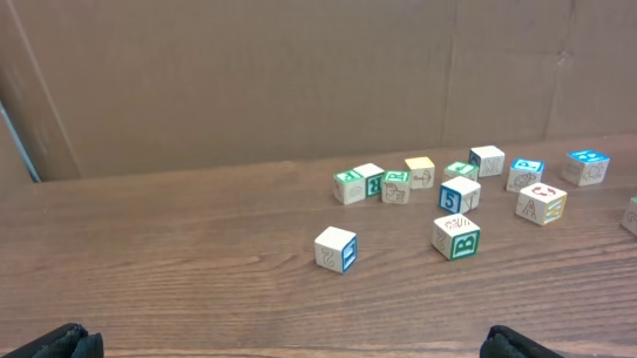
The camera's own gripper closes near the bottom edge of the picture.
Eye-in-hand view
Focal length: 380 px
Projected onto the approach axis, the distance from the fingertips to the cream cube at <542, 200> comes to 27.9cm.
Compared with the fingertips, the cream cube at <542, 200> sits off to the side by 26.9cm right.
